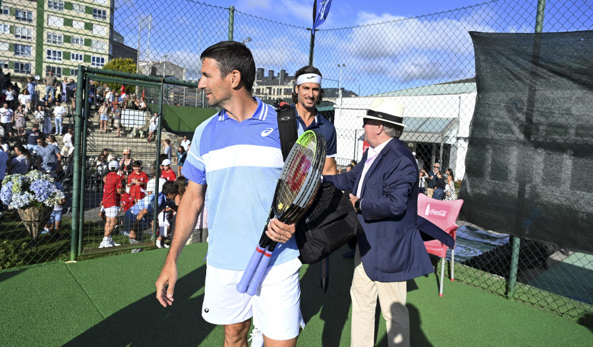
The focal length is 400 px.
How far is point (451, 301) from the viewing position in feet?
14.5

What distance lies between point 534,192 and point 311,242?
3150mm

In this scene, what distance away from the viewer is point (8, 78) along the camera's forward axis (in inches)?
266

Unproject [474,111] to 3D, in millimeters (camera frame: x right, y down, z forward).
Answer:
(2026, -700, 4535)

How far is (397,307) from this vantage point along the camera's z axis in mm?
2887

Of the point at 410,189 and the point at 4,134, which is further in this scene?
the point at 4,134

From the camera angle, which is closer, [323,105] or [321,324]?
[321,324]

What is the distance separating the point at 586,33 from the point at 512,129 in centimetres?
107

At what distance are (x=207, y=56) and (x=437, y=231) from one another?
2.20 m

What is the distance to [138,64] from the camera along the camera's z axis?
9.41 m

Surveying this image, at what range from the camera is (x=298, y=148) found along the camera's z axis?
6.25 ft

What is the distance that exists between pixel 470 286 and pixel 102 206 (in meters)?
5.60

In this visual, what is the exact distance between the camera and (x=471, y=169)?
4594mm

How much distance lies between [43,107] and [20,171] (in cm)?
150

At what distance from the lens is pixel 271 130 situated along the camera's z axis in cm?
215

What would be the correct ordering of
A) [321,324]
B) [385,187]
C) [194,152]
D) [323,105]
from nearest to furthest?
1. [194,152]
2. [385,187]
3. [321,324]
4. [323,105]

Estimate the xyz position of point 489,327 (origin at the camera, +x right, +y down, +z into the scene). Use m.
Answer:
(1.86, 1.48, 3.84)

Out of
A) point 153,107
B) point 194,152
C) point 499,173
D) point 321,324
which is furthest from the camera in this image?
point 153,107

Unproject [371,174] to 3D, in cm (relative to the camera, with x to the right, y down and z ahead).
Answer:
(55, 1, 293)

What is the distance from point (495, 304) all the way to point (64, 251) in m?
5.81

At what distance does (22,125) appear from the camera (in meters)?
8.98

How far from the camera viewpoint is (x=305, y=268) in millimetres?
5156

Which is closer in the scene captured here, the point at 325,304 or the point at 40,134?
the point at 325,304
